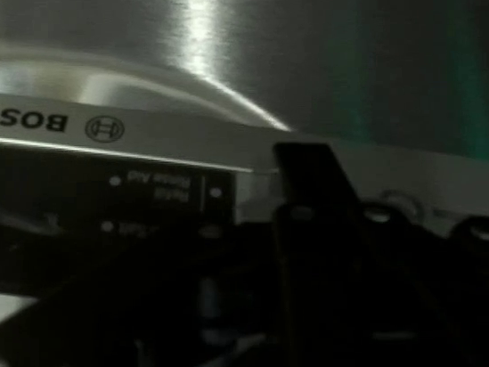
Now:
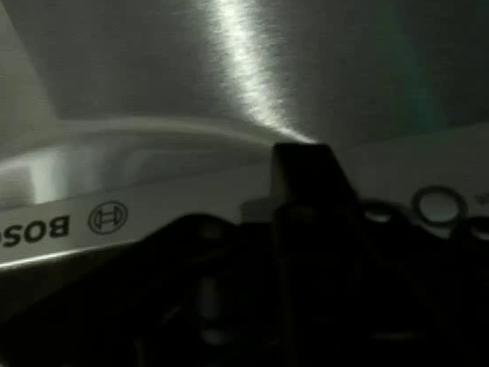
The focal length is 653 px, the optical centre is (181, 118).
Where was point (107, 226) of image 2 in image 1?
[103, 136]
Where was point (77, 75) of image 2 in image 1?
[88, 8]
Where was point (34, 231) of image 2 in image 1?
[31, 119]
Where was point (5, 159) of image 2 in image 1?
[3, 56]
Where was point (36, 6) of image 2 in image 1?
out of view
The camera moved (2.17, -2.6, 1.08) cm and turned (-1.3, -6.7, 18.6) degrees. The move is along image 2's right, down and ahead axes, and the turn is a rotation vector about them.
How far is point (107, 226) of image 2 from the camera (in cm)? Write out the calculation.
Same point in image 1: (103, 136)
Lens distortion: small
Corrected for the turn = (103, 136) rotated by (1.3, 6.7, -18.6) degrees = (186, 133)
Parallax in y = 133 - 226 = -93 px
Pixels from centre = 133 - 118 = 15 px
Depth = (focal length · move down - pixels from centre · move ahead) / parallax = (653 · (-2.6) - 15 · 1.08) / (-93) = (-1697.8 - 16.2) / (-93) = -1714 / (-93) = 18.4 cm
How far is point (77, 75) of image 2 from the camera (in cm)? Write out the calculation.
Same point in image 1: (88, 8)
Lens distortion: small
Corrected for the turn = (88, 8) rotated by (1.3, 6.7, -18.6) degrees = (131, 17)
Parallax in y = 17 - 75 = -58 px
Pixels from centre = 17 - 118 = -101 px
Depth = (focal length · move down - pixels from centre · move ahead) / parallax = (653 · (-2.6) - (-101) · 1.08) / (-58) = (-1697.8 - (-109.08)) / (-58) = -1588.72 / (-58) = 27.4 cm
